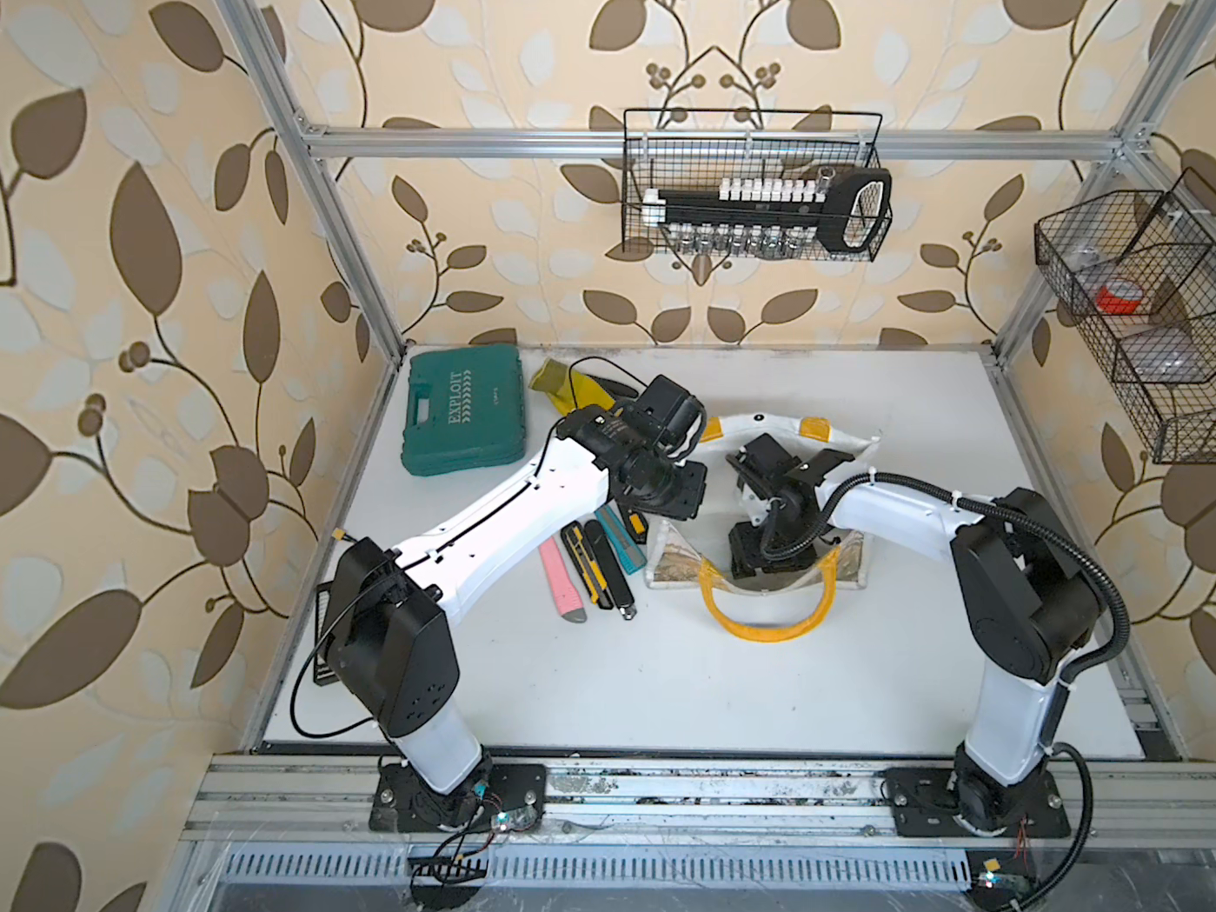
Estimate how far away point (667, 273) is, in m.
1.134
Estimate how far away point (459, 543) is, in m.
0.478
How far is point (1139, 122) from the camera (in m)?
0.891
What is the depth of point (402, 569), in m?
0.456
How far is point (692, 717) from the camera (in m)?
0.829
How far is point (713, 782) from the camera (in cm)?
76.7
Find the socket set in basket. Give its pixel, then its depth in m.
(841, 209), 0.845 m
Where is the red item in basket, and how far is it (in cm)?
(1114, 297), 82.1 cm
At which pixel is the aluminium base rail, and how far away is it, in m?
(248, 801), 0.766 m
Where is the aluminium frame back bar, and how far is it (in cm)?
(598, 143), 93.5 cm
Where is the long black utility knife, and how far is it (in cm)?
(621, 596), 90.6 cm
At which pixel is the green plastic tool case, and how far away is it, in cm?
(463, 405), 108.1 cm
